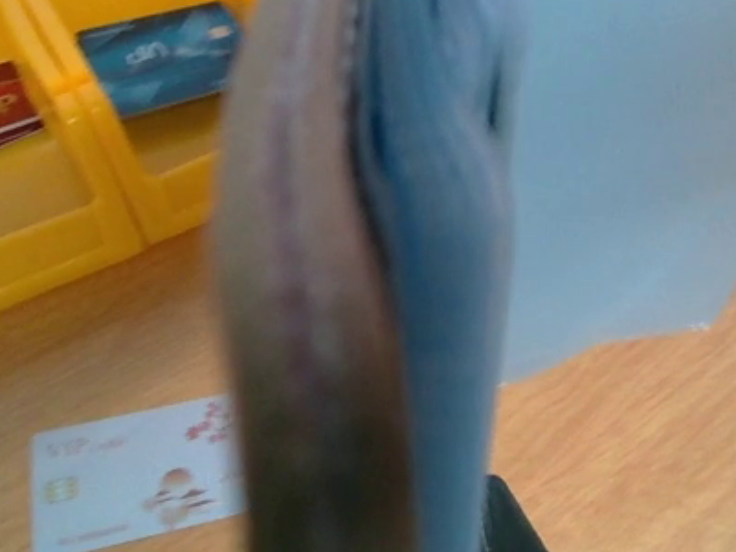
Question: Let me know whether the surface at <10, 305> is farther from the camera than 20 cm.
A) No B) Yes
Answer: B

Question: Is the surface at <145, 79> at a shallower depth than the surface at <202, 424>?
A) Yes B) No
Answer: B

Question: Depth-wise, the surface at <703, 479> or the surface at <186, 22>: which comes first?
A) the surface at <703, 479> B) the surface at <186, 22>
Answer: A

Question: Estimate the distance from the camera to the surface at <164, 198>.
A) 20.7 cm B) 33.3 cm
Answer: B

